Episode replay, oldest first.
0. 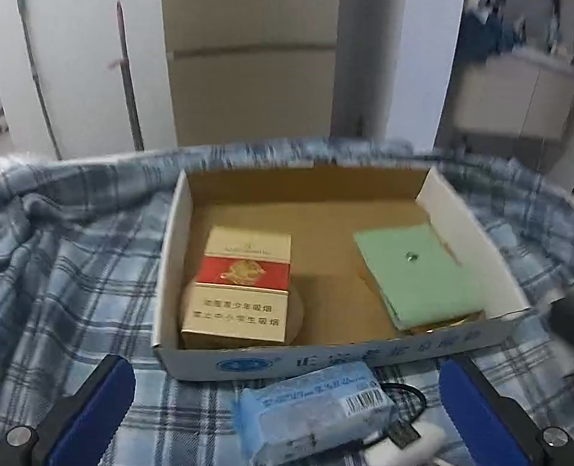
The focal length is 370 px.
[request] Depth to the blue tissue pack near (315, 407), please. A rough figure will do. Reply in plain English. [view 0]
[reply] The z-distance from the camera to the blue tissue pack near (315, 407) is 0.17 m.
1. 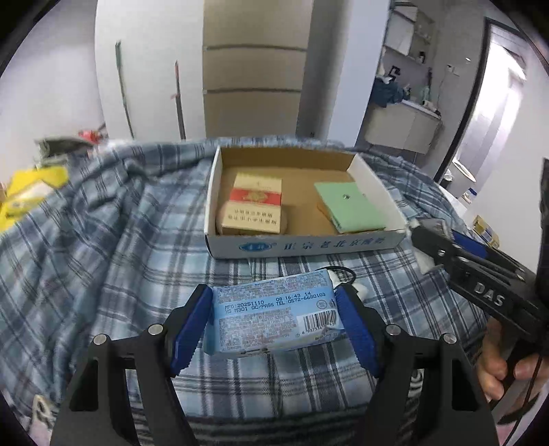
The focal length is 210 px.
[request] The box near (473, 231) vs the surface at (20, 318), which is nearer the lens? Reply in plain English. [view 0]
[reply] Between the box near (473, 231) and the surface at (20, 318), the one that comes first in depth is the surface at (20, 318).
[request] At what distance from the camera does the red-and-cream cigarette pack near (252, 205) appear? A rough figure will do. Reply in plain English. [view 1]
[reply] From where the picture was taken, the red-and-cream cigarette pack near (252, 205) is about 0.22 m away.
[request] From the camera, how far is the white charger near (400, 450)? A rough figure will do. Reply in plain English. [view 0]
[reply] From where the picture was taken, the white charger near (400, 450) is about 0.15 m away.
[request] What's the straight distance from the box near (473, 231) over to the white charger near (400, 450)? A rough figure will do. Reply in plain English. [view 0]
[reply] distance from the box near (473, 231) to the white charger near (400, 450) is roughly 0.20 m
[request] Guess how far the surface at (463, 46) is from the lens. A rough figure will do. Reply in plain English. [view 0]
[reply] The camera is separated from the surface at (463, 46) by 1.18 m.
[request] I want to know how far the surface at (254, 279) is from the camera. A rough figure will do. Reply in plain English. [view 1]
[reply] The depth at the surface at (254, 279) is 0.20 m.
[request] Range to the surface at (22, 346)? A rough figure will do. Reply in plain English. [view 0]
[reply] In camera coordinates, the surface at (22, 346) has a depth of 0.21 m.
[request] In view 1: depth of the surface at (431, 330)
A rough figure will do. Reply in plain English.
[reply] The depth of the surface at (431, 330) is 0.18 m.
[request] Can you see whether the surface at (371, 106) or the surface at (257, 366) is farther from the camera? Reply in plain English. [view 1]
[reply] Of the pair the surface at (371, 106) and the surface at (257, 366), the one farther out is the surface at (371, 106).
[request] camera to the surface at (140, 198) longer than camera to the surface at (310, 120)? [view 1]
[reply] No.
